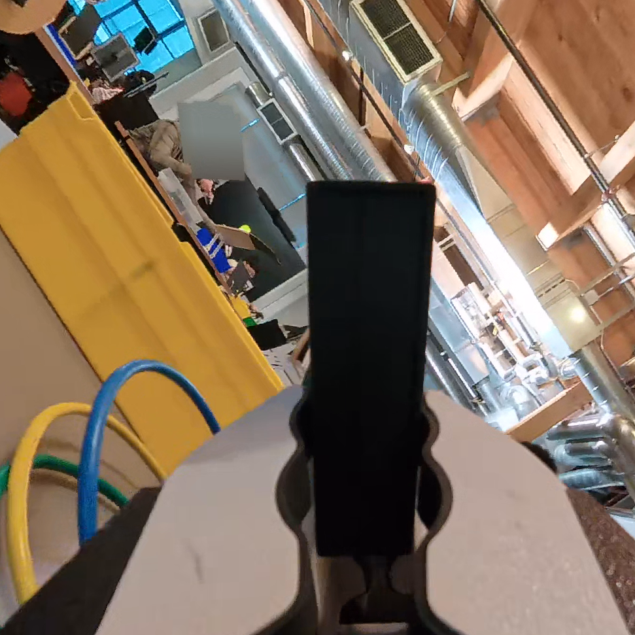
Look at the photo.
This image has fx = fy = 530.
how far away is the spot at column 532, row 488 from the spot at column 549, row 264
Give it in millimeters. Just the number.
4112
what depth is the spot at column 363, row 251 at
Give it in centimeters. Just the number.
10.5
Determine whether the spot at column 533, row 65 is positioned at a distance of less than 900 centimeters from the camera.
yes
